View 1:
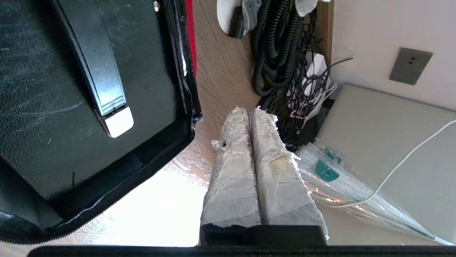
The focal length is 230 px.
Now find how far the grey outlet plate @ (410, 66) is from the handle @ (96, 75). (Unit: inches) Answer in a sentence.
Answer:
In the real scene, the handle @ (96, 75) and the grey outlet plate @ (410, 66) are separated by 39.4 in, point to point.
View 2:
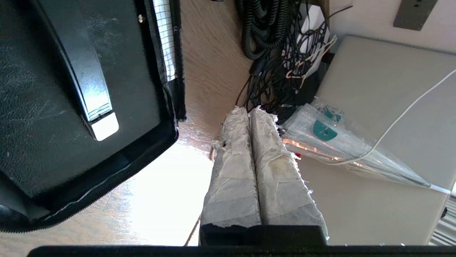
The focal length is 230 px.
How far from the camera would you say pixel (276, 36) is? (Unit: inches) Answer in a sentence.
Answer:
Judging by eye, pixel (276, 36) is 27.1 in from the camera.
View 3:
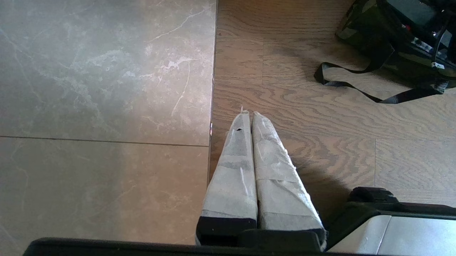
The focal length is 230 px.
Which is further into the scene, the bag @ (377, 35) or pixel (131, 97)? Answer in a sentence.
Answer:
Of the pair the bag @ (377, 35) and pixel (131, 97), the one farther out is pixel (131, 97).
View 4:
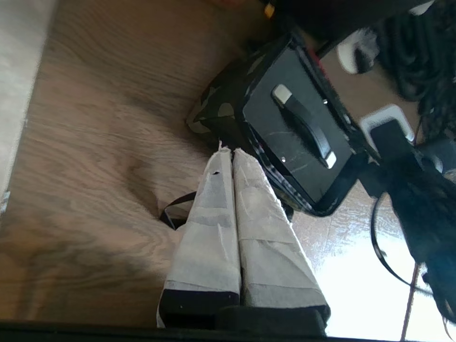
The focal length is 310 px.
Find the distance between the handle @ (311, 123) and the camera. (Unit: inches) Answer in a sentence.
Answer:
The distance from the camera to the handle @ (311, 123) is 21.9 in.
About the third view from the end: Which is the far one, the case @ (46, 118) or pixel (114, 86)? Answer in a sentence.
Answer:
Of the case @ (46, 118) and pixel (114, 86), the more remote from the camera is pixel (114, 86).
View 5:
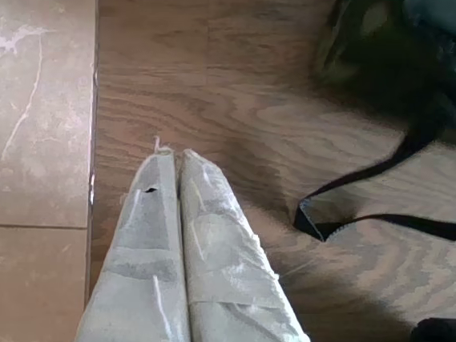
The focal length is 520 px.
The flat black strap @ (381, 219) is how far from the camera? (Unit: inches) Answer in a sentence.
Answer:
Judging by eye, the flat black strap @ (381, 219) is 25.5 in from the camera.
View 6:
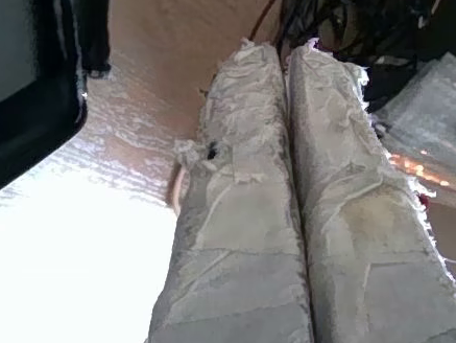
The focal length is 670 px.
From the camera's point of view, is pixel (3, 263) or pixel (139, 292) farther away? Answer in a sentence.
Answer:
As for pixel (139, 292) and pixel (3, 263), the farther away is pixel (139, 292).
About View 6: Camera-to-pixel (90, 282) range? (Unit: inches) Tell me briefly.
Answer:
From the lens, pixel (90, 282) is about 28.9 in away.
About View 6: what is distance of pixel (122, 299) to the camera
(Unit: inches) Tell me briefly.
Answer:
Pixel (122, 299) is at a depth of 31.8 in.
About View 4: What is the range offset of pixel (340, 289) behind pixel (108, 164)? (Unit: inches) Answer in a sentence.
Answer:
The depth of pixel (340, 289) minus the depth of pixel (108, 164) comes out to 13.7 in.
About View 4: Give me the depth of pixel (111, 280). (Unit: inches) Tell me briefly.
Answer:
The photo places pixel (111, 280) at a depth of 21.7 in.
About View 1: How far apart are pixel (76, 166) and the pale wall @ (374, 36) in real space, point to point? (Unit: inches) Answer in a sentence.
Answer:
A string stretched from pixel (76, 166) to the pale wall @ (374, 36) would measure 37.6 in.
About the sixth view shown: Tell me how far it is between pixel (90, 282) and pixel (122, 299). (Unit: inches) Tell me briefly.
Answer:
From pixel (90, 282) to pixel (122, 299) it is 3.3 in.
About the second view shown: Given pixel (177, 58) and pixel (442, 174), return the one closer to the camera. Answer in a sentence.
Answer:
Out of pixel (177, 58) and pixel (442, 174), closest to the camera is pixel (177, 58).
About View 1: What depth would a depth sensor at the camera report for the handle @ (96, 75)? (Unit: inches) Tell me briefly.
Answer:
Measured from the camera, the handle @ (96, 75) is 6.8 in away.
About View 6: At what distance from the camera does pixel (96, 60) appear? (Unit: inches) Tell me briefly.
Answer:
Pixel (96, 60) has a depth from the camera of 13.0 in.
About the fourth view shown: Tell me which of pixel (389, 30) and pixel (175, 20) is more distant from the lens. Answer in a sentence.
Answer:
Checking pixel (389, 30) against pixel (175, 20), the farther from the camera turns out to be pixel (389, 30).
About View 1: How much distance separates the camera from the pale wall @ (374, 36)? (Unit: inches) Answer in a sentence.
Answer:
The pale wall @ (374, 36) has a depth from the camera of 32.0 in.
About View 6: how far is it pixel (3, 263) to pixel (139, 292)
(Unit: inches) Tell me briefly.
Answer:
Going straight from pixel (3, 263) to pixel (139, 292) covers 10.1 in.
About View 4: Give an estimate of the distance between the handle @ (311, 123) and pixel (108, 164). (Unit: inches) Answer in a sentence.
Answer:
The Euclidean distance from the handle @ (311, 123) to pixel (108, 164) measures 14.6 in.
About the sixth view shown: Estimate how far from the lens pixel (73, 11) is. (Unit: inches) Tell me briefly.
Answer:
Pixel (73, 11) lies at roughly 12.0 in from the camera.
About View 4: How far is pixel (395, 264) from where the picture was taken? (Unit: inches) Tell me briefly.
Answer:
Along the camera's viewing axis, pixel (395, 264) is 39.3 in out.
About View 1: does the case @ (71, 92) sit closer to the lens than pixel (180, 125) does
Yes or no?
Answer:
yes
